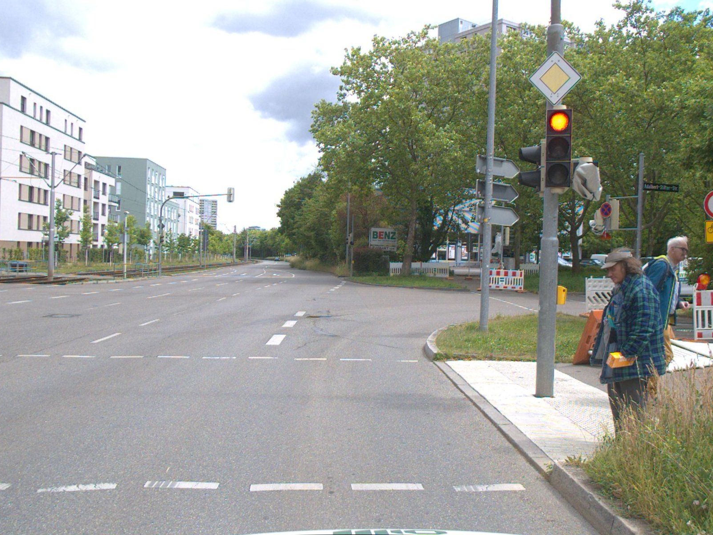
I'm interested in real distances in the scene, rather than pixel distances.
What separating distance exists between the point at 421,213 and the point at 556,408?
4616 centimetres

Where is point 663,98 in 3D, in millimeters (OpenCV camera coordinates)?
(12960, -6802, 30431)

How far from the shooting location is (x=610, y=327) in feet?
19.6

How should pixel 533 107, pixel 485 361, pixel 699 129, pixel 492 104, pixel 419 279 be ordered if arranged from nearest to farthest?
pixel 485 361, pixel 492 104, pixel 699 129, pixel 533 107, pixel 419 279

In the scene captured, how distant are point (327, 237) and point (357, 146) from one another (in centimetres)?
2437

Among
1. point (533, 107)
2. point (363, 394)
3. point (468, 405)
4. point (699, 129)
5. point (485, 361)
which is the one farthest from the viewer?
point (533, 107)

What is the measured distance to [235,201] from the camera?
2086 inches

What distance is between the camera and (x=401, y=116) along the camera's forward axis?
1764 inches

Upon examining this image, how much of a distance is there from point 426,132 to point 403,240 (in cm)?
1366

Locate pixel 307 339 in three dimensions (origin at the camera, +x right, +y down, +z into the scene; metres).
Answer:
(-0.93, 1.30, 13.59)

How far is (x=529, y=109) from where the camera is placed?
3684cm

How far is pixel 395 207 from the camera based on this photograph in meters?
49.4

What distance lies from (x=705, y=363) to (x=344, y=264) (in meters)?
56.3

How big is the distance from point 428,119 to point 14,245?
48.7 meters

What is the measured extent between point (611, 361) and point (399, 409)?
2.50 m

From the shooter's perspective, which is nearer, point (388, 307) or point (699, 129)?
point (699, 129)

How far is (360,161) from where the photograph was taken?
147ft

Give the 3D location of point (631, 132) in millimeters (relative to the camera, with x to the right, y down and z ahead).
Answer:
(14755, -6887, 38630)

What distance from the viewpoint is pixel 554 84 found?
26.0 ft

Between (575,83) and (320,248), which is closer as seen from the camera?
(575,83)

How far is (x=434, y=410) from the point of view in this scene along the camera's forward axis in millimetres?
7530

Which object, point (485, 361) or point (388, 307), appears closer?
point (485, 361)

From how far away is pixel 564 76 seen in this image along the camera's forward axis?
7899 millimetres
